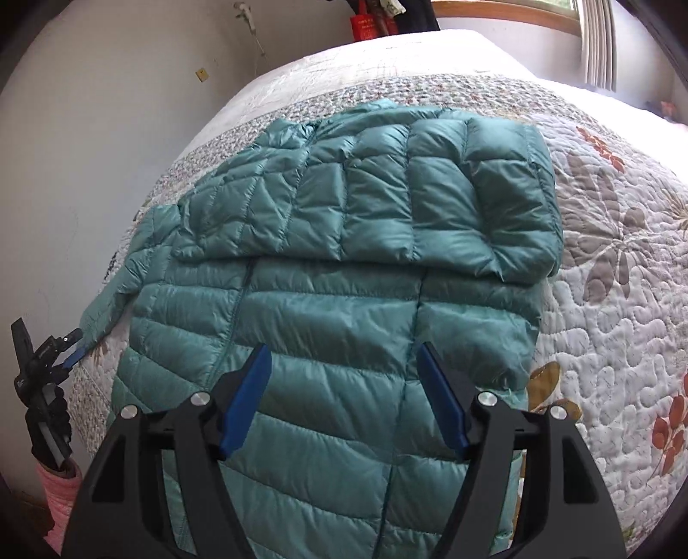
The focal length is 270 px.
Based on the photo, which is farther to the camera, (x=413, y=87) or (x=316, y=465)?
(x=413, y=87)

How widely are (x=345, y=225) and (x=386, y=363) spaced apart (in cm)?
9.7

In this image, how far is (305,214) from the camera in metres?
0.20

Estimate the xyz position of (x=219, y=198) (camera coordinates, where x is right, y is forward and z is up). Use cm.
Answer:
(-13.7, 25.6, 9.1)

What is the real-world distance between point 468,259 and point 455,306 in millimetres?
29

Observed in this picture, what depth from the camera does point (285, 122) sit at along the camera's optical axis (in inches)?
13.31

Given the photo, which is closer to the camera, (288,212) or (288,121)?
(288,212)

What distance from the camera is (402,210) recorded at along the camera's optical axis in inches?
6.68

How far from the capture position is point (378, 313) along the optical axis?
154 mm

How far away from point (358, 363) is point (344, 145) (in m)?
0.18

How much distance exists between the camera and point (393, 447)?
118mm

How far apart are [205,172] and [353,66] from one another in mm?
456

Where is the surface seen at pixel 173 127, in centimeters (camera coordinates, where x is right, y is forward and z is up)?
(-94.1, 103.4, 84.3)

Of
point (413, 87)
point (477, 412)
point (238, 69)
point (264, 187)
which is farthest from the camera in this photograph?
point (238, 69)

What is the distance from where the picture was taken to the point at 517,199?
0.449 ft

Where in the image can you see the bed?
(610, 301)

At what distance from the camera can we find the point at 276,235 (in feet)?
0.67

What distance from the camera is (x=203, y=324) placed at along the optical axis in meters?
0.21
